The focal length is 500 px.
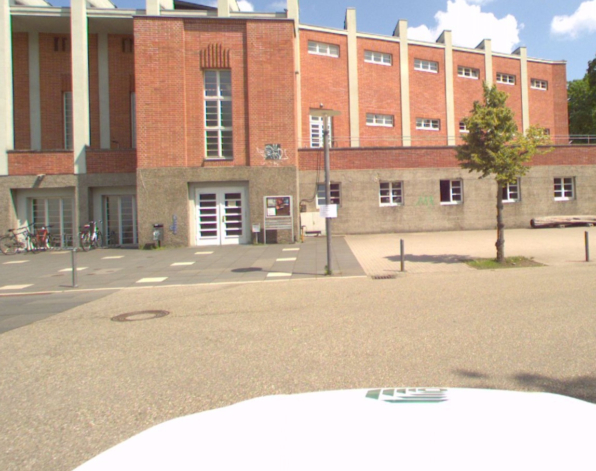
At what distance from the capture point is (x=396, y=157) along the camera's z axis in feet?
76.6

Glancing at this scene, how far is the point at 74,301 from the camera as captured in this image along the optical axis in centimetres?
1044

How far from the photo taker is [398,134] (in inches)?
1057

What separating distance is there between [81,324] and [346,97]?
66.0ft

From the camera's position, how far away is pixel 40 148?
2571cm

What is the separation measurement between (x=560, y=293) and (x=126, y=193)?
19718 mm

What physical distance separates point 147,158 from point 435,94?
16.1 metres

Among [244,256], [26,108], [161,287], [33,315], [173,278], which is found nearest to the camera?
[33,315]

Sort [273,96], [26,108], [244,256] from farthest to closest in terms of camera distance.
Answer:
[26,108] > [273,96] > [244,256]

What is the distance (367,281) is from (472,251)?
238 inches

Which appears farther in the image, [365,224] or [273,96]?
[365,224]

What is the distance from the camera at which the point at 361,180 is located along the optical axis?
23.5 metres

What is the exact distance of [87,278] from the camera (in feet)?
45.5

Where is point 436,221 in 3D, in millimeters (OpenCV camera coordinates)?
(6787, -653, 23401)

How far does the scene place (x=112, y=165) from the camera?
2305 cm

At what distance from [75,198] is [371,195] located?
1254cm

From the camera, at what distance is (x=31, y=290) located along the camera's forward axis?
12489mm

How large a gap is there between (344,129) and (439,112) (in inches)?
255

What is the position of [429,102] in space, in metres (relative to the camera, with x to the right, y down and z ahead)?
(7.66, -7.54, 27.62)

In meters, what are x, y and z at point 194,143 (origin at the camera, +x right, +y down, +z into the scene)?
(-3.84, -3.63, 20.95)

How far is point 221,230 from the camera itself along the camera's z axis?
21.3 m

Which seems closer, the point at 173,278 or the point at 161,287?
the point at 161,287

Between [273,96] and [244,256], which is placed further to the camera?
[273,96]
